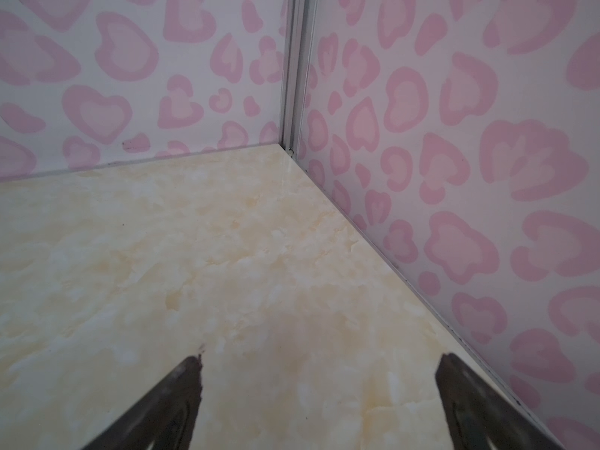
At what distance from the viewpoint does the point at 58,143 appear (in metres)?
0.374

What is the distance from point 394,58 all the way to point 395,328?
0.991 feet

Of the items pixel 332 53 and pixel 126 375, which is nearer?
pixel 126 375

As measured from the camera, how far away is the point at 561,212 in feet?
0.678

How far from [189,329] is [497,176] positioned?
33.2 cm

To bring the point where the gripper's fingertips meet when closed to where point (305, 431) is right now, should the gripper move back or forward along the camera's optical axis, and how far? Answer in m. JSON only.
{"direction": "forward", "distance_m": 0.101}

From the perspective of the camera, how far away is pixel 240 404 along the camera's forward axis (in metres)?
0.203

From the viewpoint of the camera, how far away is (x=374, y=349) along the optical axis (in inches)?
9.62

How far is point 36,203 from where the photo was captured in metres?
0.320

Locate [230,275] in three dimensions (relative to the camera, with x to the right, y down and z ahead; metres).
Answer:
(-0.075, 0.052, 0.283)

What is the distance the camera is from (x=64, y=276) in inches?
10.31

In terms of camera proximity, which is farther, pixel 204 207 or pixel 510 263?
pixel 204 207

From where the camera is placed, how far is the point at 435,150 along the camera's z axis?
0.955 ft

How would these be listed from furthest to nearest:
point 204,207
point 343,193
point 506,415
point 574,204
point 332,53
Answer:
point 343,193 → point 332,53 → point 204,207 → point 574,204 → point 506,415

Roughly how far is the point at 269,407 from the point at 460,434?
6.54 inches

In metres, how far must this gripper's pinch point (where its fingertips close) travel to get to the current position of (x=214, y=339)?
0.170

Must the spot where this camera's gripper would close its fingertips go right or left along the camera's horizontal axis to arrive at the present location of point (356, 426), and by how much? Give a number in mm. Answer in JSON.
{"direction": "right", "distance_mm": 40}

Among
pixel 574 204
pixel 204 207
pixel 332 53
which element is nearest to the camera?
pixel 574 204

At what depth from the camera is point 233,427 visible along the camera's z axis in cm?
19.3

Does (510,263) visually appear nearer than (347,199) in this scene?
Yes

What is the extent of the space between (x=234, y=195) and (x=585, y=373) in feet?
1.426

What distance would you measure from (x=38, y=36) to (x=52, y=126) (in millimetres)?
99

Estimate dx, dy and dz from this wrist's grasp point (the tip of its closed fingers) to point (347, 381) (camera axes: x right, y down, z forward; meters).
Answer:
(0.037, 0.080, 0.128)

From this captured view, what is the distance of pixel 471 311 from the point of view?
0.301 m

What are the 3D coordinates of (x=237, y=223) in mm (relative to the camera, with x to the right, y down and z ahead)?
(-81, -2, 340)

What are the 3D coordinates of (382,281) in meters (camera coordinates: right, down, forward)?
(0.102, 0.065, 0.302)

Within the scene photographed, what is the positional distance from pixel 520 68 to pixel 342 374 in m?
0.300
